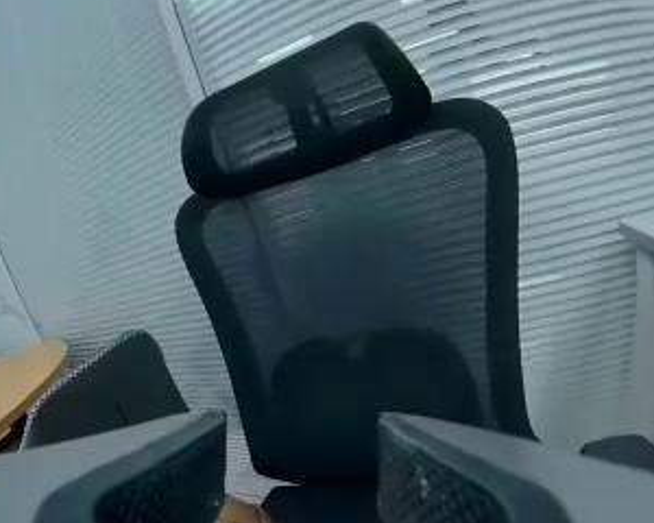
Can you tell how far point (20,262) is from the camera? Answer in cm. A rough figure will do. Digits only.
89
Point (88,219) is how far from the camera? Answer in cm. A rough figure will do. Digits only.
74
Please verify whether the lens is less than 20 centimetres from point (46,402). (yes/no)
no
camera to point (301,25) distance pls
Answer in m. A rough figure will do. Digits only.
0.49
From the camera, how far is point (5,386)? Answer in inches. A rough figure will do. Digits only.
26
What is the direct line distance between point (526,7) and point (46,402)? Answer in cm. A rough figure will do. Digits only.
97
